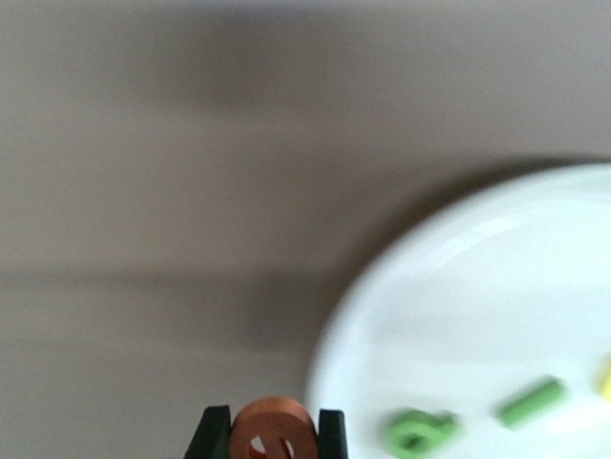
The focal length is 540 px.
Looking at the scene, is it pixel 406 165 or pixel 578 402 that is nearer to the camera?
pixel 406 165

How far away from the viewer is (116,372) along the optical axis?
23.7 cm

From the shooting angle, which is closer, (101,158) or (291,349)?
(101,158)

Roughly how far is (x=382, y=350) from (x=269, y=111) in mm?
109

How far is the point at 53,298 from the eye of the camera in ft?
0.727

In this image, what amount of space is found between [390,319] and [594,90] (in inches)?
4.51

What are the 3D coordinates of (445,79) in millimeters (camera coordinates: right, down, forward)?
(49, -53, 191)

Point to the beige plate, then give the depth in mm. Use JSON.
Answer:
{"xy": [449, 286], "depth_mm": 218}

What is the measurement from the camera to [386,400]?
23.8cm

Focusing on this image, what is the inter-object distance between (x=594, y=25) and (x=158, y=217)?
0.170 meters

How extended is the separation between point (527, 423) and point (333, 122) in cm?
16.7

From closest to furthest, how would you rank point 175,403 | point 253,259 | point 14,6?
point 14,6 → point 253,259 → point 175,403

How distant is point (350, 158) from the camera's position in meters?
0.201

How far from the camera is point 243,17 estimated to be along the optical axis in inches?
7.14

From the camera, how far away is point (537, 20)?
0.603 ft

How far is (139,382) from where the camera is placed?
0.239 metres

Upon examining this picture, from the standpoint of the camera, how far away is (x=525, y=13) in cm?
18.3

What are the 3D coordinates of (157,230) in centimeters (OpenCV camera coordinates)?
(-5.7, 0.0, 21.1)
